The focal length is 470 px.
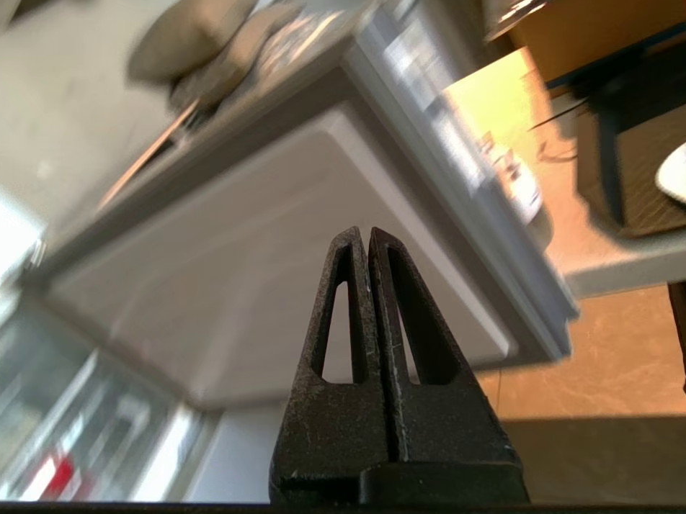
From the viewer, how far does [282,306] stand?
0.494 metres

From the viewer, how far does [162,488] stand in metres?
0.738

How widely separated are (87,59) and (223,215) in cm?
138.1

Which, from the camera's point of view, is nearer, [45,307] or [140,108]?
[45,307]

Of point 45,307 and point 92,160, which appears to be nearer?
point 45,307

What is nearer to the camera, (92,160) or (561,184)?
(561,184)

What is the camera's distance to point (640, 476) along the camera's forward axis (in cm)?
105.7

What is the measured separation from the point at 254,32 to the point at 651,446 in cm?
155.7

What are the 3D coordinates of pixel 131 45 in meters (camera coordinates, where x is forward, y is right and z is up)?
(1.581, -0.732, 0.731)

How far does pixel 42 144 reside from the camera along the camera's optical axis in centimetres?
128.3

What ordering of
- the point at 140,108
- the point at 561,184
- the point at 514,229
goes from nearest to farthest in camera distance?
the point at 514,229 → the point at 561,184 → the point at 140,108

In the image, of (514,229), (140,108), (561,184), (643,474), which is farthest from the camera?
(140,108)

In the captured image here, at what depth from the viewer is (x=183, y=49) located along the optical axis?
142.8cm

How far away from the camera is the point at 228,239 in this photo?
1.432 feet

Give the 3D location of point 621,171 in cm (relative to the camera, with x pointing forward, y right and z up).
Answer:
(53.8, 31.4, 9.7)

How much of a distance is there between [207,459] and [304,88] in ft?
2.107

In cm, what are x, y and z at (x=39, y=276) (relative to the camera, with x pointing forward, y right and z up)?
(59.7, -39.8, -2.5)

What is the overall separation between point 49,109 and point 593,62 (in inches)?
54.26

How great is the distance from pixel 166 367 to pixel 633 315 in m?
1.245

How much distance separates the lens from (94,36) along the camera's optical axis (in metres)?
1.481

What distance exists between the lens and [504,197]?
1.341ft

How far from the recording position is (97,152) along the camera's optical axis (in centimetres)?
140.4

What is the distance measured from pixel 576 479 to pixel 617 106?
91.0 cm
